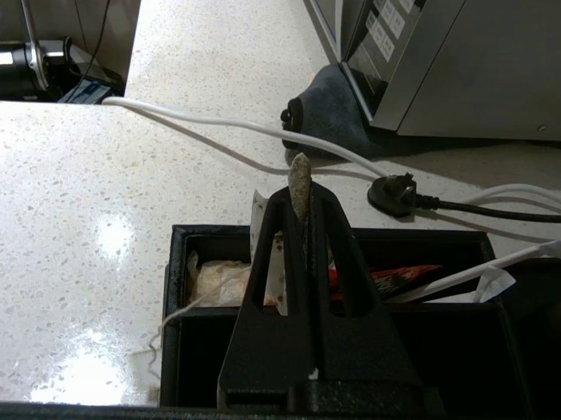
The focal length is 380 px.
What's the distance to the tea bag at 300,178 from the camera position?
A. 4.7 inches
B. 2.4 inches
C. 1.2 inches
A
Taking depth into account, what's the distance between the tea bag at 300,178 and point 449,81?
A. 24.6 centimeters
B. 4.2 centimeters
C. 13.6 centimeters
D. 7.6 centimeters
A
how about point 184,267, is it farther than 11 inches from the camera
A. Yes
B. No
B
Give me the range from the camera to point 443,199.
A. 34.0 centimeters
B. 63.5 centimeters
A
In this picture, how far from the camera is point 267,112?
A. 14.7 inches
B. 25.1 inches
A
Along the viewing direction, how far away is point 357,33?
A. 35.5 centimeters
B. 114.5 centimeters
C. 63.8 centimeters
A
